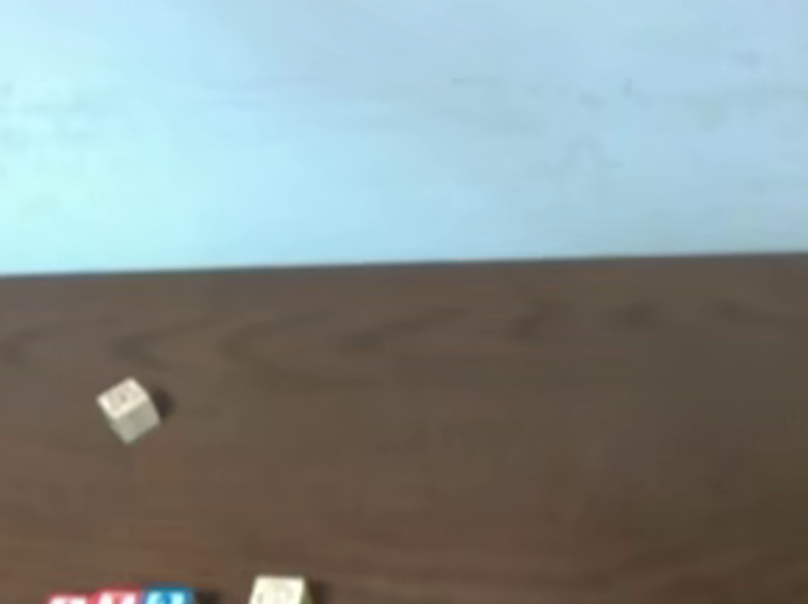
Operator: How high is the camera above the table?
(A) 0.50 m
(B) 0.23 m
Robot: A
